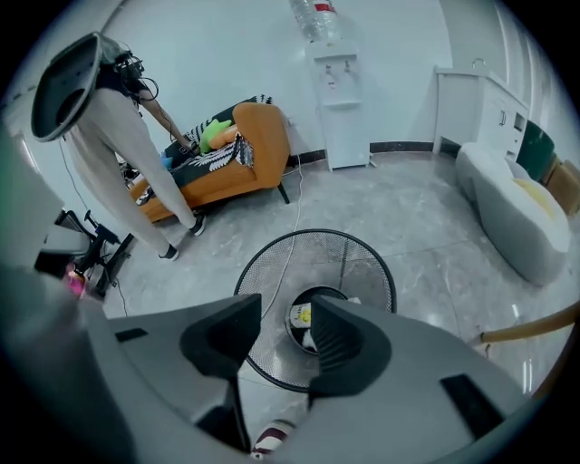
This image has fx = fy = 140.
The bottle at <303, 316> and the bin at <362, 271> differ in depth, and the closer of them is the bottle.
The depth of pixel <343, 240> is 22.1 centimeters.
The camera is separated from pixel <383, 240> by 46.0 centimeters.
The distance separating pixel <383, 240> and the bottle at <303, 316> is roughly 40.5 centimeters.
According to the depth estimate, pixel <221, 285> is 51.9 centimeters from the camera.
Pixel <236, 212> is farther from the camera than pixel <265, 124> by 34.7 centimeters.
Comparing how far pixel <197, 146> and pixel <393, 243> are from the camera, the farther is pixel <197, 146>.
